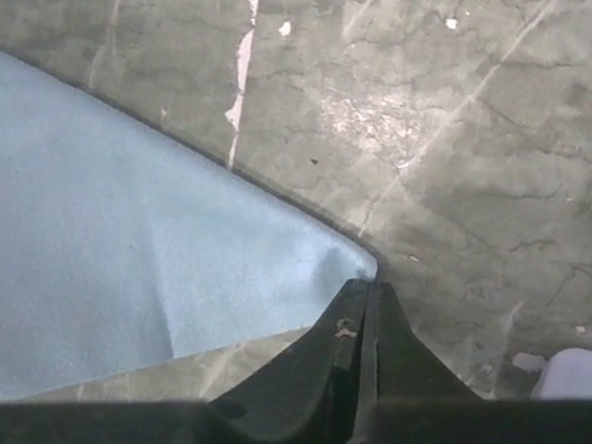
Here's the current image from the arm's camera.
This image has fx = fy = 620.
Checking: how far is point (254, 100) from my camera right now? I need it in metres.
0.146
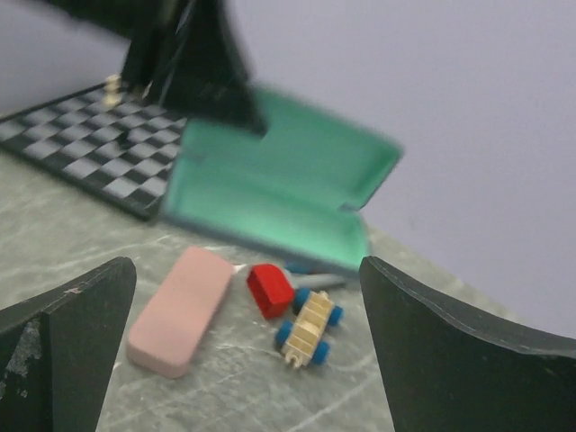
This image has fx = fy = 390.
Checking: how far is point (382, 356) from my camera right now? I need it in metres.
0.126
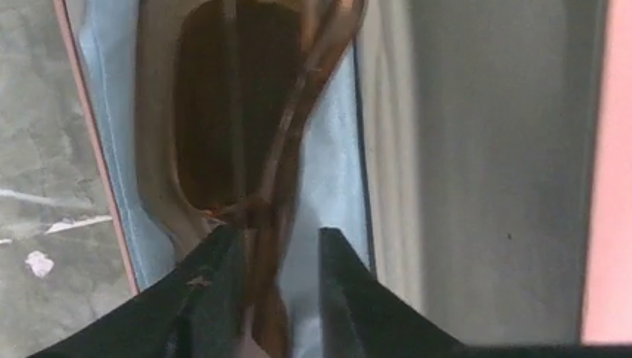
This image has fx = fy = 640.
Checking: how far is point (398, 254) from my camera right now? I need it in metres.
0.168
